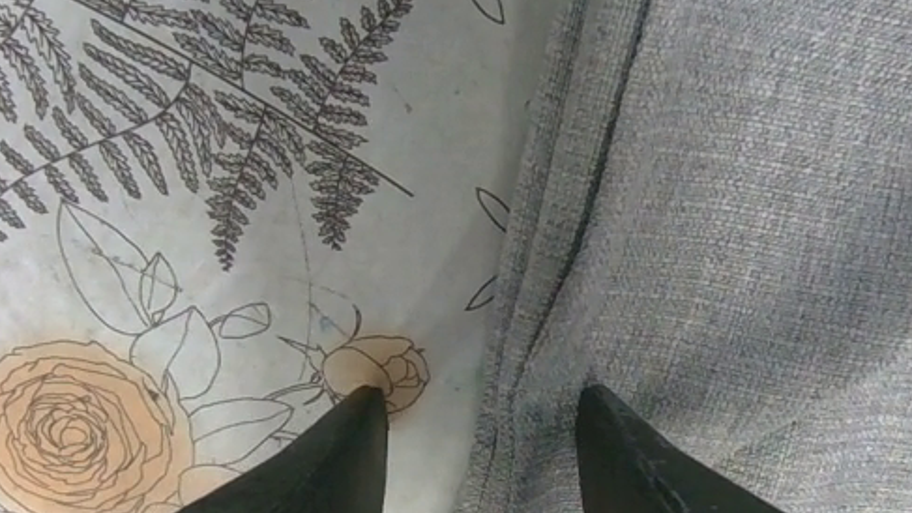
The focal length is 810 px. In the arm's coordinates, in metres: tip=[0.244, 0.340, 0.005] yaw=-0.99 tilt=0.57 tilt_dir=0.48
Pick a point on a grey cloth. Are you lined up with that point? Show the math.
Grey cloth: pixel (888, 240)
Spot straight below the gripper: (480, 400)
Offset right in the image ≈ 0.073 m
Offset up in the image ≈ 0.030 m
Image right, in the arm's axes = (cos(yaw), sin(yaw)) = (cos(-0.99), sin(-0.99)) = (0.549, -0.836)
Image up, in the arm's axes = (-sin(yaw), cos(yaw)) = (0.836, 0.549)
Move = offset right × image right + offset up × image up = 0.073 × (0.549, -0.836) + 0.030 × (0.836, 0.549) = (0.065, -0.045) m
Goal = tip + move = (0.244, 0.340) + (0.065, -0.045) = (0.309, 0.295) m
Length of the move = √(0.065² + (-0.045)²) = 0.079 m
Lined up (within 0.02 m)? 0.079 ≥ 0.02, so no
